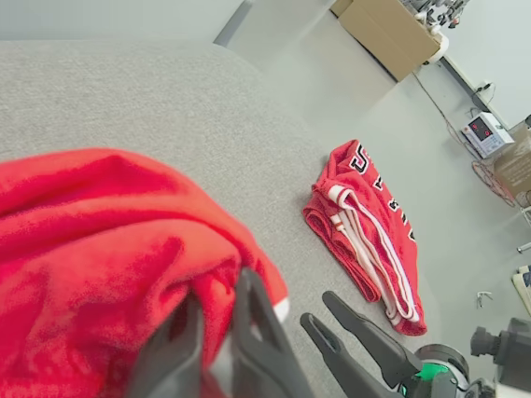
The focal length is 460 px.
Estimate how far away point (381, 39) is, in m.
2.526
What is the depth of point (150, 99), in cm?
42.3
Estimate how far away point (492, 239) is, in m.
2.251
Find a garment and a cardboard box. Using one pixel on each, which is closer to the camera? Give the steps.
Garment: pixel (354, 214), depth ~ 45.3 cm
Cardboard box: pixel (374, 17), depth ~ 247.8 cm
Compare the depths: 45.3 < 247.8
Closer: garment
